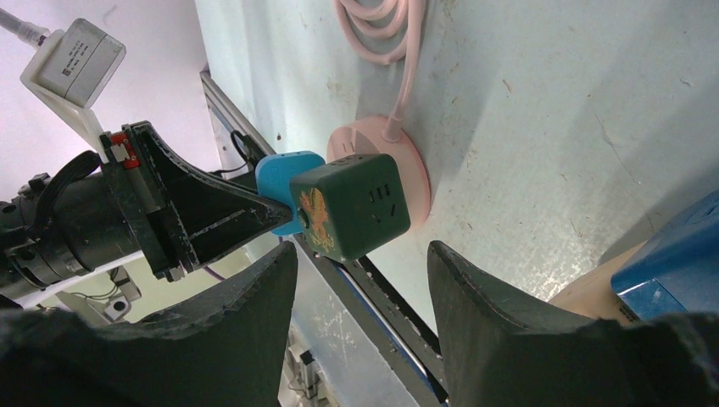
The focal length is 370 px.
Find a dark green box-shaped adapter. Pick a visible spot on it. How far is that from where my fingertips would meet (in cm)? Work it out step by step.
Where the fingertips would meet: at (360, 248), depth ≈ 14.9 cm
Dark green box-shaped adapter: at (348, 194), depth ≈ 21.5 cm
Ahead = object depth − fingertip depth = 21.5 − 14.9 = 6.6 cm
Right of the fingertips ≈ -0.8 cm
Down from the fingertips ≈ -2.3 cm
Distance = √(ahead² + right² + down²) = √(6.6² + (-0.8)² + (-2.3)²) = 7.0 cm
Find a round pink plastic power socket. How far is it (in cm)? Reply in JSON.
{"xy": [355, 139], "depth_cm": 27.0}
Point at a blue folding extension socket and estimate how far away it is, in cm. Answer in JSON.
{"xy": [665, 281], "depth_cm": 10.3}
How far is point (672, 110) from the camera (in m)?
0.14
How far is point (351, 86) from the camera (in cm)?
30.1
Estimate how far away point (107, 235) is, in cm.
21.5
